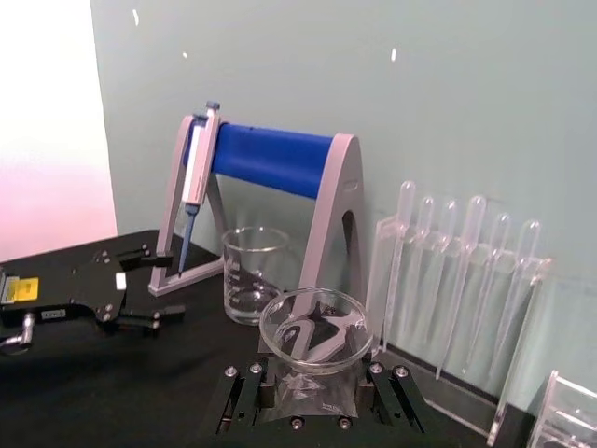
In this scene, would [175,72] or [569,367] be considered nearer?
[569,367]

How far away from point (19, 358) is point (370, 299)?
416 millimetres

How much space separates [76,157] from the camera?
93.5 cm

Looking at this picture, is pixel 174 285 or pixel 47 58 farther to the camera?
pixel 47 58

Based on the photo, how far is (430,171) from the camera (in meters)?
0.409

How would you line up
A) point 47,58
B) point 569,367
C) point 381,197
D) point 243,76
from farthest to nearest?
point 47,58
point 243,76
point 381,197
point 569,367

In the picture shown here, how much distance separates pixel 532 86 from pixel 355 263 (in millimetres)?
258

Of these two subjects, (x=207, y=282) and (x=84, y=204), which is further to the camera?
(x=84, y=204)

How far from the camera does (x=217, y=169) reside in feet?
1.630

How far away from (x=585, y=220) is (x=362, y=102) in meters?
0.261

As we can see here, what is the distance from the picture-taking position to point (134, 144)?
88.1 cm

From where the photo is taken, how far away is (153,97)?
0.775 meters

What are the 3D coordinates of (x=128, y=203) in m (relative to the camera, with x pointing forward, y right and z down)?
(0.979, -0.449, -0.054)

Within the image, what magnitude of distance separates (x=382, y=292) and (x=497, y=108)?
226 millimetres

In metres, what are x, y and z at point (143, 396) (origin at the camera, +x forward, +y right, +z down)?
(0.385, -0.162, 0.182)

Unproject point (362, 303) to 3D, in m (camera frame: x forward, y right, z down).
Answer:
(0.485, 0.087, 0.105)

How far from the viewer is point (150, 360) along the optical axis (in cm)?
43.4

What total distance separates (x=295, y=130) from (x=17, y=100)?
70.2 centimetres

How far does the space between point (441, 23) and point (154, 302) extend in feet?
1.703

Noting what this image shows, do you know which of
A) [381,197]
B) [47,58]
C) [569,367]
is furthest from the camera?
[47,58]

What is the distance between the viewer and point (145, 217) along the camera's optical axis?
3.050 ft

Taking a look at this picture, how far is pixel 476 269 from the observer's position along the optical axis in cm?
39.4

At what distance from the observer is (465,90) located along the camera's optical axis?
367mm
